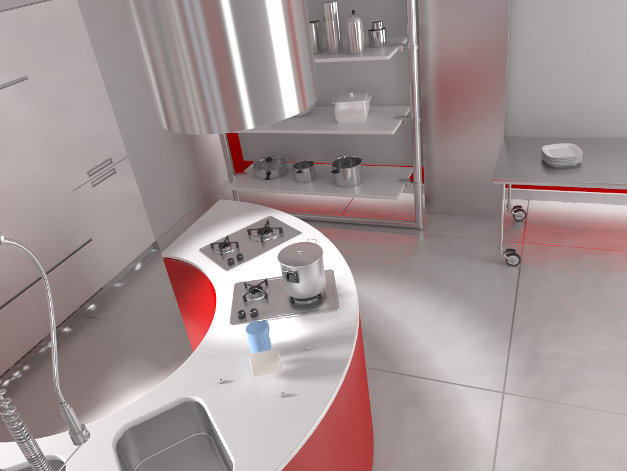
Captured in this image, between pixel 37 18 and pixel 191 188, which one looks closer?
pixel 37 18

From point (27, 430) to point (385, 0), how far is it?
3.59 metres

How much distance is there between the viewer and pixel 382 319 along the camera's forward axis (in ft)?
11.4

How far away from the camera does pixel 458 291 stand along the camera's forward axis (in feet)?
11.9

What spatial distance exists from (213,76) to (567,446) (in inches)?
88.8

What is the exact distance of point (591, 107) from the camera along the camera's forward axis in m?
3.74

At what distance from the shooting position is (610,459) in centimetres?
244

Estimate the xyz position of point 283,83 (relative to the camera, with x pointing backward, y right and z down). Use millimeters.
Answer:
(-1901, -106, -531)

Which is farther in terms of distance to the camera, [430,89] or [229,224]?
[430,89]

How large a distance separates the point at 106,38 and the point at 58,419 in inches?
102

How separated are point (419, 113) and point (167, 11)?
9.22 ft

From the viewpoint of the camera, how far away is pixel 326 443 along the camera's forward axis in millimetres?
1828

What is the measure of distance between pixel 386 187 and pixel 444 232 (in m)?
0.59

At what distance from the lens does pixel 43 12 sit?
3422 mm

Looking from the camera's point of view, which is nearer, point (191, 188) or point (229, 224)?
point (229, 224)

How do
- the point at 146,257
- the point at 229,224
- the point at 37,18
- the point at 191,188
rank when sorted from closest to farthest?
1. the point at 229,224
2. the point at 37,18
3. the point at 146,257
4. the point at 191,188

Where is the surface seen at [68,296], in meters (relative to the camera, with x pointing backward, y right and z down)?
(-3.79, -1.71, 0.43)

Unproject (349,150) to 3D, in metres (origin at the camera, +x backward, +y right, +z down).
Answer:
(-4.61, 0.31, -0.72)

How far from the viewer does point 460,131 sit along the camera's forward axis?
410 centimetres

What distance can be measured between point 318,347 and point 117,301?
8.23 ft

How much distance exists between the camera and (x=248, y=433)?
68.2 inches

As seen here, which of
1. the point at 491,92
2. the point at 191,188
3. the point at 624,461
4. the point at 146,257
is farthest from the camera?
the point at 191,188

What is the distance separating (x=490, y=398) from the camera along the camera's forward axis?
2.82 meters
